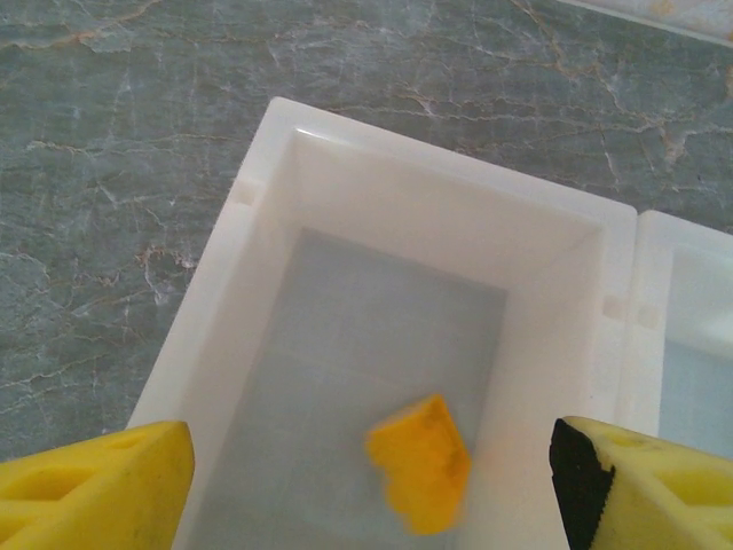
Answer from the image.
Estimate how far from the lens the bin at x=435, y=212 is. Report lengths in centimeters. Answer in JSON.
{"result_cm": 16.5}
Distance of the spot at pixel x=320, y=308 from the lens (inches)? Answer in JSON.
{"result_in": 7.8}
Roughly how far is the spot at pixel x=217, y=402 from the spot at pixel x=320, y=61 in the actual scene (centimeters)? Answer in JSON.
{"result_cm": 18.4}
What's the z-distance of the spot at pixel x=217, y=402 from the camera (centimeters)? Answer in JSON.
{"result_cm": 15.0}
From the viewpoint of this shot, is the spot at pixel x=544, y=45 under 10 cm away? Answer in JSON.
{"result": false}
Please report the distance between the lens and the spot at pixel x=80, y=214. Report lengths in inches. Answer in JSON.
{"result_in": 8.1}
